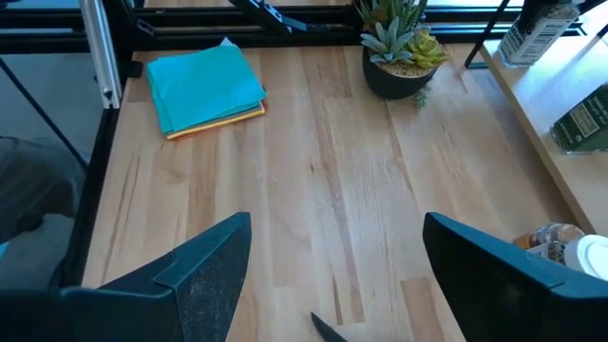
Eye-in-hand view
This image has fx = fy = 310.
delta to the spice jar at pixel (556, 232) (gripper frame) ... right: 229 millimeters, down: 104 millimeters, forward: 162 millimeters
